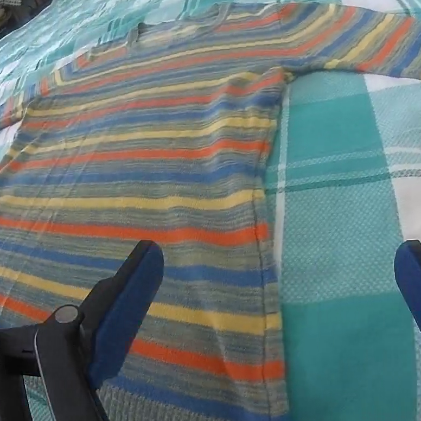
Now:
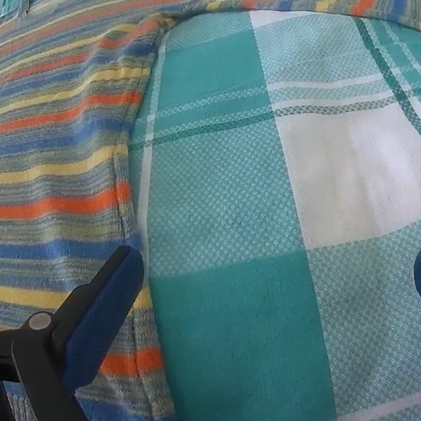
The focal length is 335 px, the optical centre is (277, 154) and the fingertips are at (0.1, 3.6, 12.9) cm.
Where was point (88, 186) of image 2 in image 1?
[227, 222]
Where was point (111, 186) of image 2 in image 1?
[252, 225]
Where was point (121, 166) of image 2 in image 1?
[262, 209]
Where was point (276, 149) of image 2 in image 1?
[392, 205]
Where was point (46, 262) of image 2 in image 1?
[181, 283]
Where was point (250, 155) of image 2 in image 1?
[370, 209]
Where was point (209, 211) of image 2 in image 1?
[336, 253]
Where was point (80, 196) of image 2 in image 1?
[218, 229]
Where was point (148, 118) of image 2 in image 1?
[278, 167]
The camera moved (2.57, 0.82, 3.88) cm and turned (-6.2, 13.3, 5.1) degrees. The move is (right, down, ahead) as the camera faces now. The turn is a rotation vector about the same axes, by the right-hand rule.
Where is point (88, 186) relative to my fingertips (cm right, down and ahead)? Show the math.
Same point in image 1: (227, 222)
Lens distortion: too large to triangulate
Depth ≈ 16.3 cm
Right of the camera ≈ -10.4 cm
Down from the camera ≈ 1.8 cm
Offset = (right, down, depth) - fingertips = (-10.4, 1.8, 16.3) - (0.1, 3.6, 12.9) = (-10.5, -1.8, 3.4) cm
If I closed now, would that point be between the fingertips? no
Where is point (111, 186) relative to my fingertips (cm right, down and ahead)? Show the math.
Same point in image 1: (252, 225)
Lens distortion: too large to triangulate
Depth ≈ 15.7 cm
Right of the camera ≈ -8.5 cm
Down from the camera ≈ 1.6 cm
Offset = (right, down, depth) - fingertips = (-8.5, 1.6, 15.7) - (0.1, 3.6, 12.9) = (-8.6, -2.0, 2.8) cm
If I closed now, would that point be between the fingertips? no
